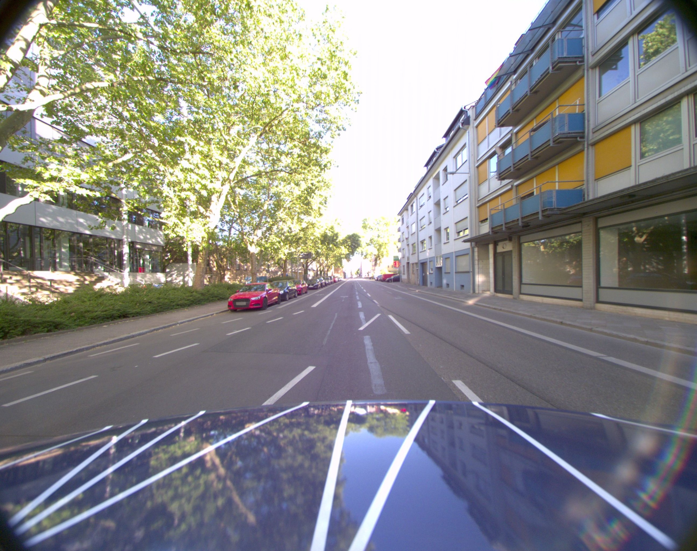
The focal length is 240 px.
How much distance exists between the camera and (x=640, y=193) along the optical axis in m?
6.54

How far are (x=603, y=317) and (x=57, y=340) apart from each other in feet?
56.1

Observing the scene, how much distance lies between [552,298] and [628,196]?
5250mm

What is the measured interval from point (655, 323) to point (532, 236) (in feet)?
19.3

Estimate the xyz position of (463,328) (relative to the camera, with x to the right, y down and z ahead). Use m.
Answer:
(3.60, 1.58, 7.76)

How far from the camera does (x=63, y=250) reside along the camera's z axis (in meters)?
19.1

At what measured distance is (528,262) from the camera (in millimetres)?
12796

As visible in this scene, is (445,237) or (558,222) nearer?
(558,222)

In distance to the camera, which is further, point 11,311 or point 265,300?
point 265,300

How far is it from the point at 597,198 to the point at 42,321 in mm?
18296

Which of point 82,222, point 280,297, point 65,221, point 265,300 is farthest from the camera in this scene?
point 82,222

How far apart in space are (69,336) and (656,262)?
25133 millimetres

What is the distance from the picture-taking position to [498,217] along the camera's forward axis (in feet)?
40.0

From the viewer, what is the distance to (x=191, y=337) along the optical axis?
25.1ft

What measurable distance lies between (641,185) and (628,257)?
7897 millimetres

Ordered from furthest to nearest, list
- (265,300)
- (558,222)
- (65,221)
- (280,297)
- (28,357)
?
(65,221) > (280,297) > (265,300) > (558,222) > (28,357)

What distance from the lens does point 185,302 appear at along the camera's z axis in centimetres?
1285

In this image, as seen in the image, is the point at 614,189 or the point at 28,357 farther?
the point at 614,189

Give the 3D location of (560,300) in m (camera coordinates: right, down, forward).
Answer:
(8.91, 0.95, 10.36)

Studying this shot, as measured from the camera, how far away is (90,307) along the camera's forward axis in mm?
8721

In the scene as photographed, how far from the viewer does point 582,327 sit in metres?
7.26

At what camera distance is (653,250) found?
41.4 feet

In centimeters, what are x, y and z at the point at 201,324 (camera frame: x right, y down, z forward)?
(-605, 187, 996)
